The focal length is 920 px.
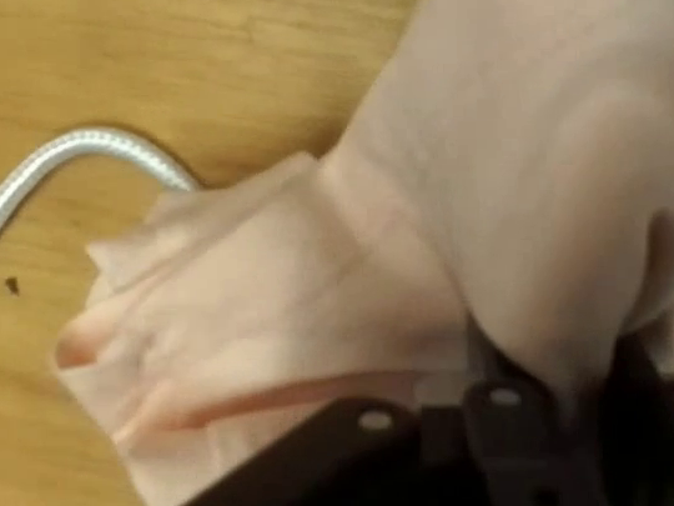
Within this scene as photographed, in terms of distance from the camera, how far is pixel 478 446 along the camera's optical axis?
0.378 ft

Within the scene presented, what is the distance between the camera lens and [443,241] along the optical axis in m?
0.16

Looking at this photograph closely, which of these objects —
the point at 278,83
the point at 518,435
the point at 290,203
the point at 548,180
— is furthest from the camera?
the point at 278,83

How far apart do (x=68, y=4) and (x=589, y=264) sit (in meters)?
0.13

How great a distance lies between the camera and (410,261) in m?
0.17

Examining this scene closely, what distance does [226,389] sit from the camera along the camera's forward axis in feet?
0.62

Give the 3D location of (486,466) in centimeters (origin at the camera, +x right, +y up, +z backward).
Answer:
(1.7, -2.4, -10.4)

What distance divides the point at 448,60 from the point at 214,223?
69 mm

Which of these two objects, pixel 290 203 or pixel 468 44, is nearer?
pixel 468 44

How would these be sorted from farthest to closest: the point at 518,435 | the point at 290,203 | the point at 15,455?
the point at 15,455, the point at 290,203, the point at 518,435

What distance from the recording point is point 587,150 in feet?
0.45

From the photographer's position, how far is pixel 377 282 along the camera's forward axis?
6.92 inches

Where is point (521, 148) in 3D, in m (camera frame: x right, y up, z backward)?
(0.029, 0.017, -0.143)

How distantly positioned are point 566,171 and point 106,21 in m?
0.12

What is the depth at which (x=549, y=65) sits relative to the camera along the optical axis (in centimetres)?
14.1

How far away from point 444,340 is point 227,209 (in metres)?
0.06

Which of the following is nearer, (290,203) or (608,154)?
(608,154)

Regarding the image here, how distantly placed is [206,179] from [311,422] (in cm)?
10.5

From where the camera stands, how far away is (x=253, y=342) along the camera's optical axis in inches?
7.29

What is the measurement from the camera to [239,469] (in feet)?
0.37

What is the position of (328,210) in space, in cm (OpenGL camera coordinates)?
(-0.1, 0.8, -18.1)

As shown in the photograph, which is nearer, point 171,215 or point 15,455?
point 171,215

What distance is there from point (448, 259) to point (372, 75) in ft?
0.18
